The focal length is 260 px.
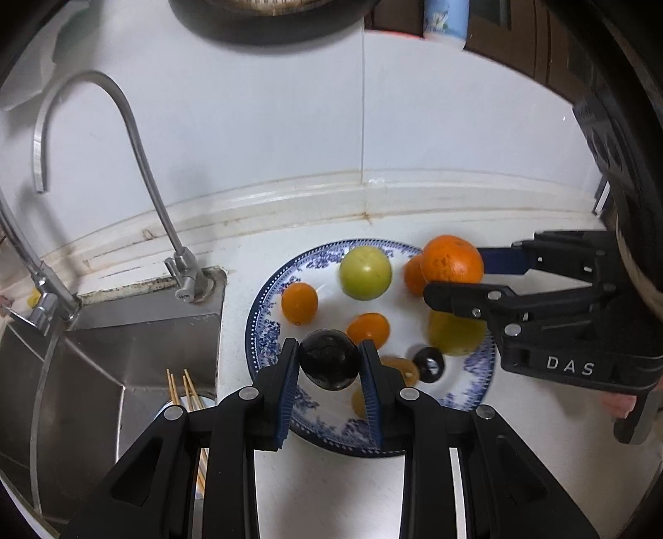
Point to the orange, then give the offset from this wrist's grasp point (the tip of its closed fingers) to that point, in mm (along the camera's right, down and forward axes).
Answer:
(451, 258), offset (70, -48, 2)

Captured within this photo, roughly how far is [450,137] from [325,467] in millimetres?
391

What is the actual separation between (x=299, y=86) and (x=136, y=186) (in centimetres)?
24.0

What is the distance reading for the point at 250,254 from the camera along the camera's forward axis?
0.972 feet

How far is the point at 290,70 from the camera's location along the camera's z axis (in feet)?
0.649

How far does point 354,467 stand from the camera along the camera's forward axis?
14.1 centimetres

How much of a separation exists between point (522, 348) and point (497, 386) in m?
0.140

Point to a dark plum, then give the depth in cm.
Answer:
(329, 358), 11.0 cm

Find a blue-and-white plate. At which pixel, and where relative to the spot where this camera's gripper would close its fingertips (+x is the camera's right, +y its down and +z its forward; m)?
[265, 327], offset (-0.054, 0.004, 0.081)

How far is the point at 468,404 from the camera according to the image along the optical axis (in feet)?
0.506

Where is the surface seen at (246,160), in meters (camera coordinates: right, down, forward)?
(-0.098, -0.144, 0.268)

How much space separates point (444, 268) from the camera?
0.440ft

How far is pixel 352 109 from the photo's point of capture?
9.57 inches

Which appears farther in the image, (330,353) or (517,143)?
(517,143)

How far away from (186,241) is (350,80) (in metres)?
0.291

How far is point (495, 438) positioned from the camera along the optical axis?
0.166 feet

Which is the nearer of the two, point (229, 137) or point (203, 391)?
point (229, 137)

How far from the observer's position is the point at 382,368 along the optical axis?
95 millimetres

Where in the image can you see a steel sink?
(103, 373)

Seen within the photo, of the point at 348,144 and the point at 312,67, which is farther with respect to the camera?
the point at 348,144

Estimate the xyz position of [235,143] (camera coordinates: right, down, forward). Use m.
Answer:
(-0.107, -0.160, 0.249)
